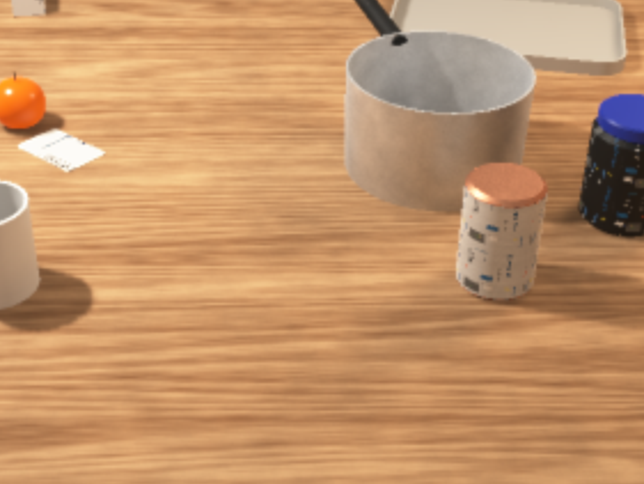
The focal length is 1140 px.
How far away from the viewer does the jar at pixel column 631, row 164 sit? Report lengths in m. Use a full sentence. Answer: From the viewpoint of this photo, the jar at pixel column 631, row 164 is 1.10 metres away.
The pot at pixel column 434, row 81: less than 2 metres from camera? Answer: Yes
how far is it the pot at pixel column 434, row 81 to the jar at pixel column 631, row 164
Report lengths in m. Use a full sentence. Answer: A string stretched from the pot at pixel column 434, row 81 to the jar at pixel column 631, row 164 would measure 0.29 metres.
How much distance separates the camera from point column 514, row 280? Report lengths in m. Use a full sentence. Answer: From the lens, point column 514, row 280 is about 1.04 metres away.
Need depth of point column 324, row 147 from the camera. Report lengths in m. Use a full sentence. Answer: Relative to the camera, point column 324, row 147 sits at a depth of 1.29 metres.
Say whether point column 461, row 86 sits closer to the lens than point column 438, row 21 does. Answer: Yes
